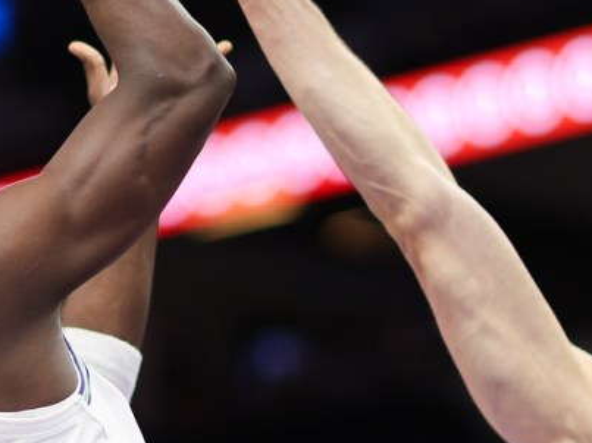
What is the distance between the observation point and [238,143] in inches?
663

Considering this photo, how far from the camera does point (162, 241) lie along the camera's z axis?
22.4 metres

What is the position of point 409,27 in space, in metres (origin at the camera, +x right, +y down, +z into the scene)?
(0.96, -1.65, 16.94)

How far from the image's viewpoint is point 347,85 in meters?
3.76

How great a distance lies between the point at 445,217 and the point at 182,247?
64.6 feet

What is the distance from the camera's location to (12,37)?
20963 millimetres

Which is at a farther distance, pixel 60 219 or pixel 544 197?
pixel 544 197

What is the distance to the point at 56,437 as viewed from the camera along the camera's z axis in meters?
3.42

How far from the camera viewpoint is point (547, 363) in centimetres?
368

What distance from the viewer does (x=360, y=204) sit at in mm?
20484

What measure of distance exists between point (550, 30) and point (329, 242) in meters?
8.56

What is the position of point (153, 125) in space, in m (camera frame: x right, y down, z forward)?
(-0.24, -0.16, 3.38)

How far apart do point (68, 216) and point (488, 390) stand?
0.89 m

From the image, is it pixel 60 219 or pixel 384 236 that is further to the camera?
pixel 384 236

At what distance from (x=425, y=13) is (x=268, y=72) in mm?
2067

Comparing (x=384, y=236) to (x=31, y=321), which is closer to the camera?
(x=31, y=321)

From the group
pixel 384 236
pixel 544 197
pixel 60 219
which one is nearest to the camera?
pixel 60 219

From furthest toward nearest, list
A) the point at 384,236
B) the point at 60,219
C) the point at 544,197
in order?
the point at 384,236
the point at 544,197
the point at 60,219

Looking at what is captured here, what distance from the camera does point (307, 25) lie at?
12.4ft

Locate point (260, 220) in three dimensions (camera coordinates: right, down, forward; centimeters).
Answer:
(-38, -1, 2174)

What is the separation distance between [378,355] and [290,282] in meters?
3.65

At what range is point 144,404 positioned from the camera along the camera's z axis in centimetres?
2288

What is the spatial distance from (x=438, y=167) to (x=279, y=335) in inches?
799
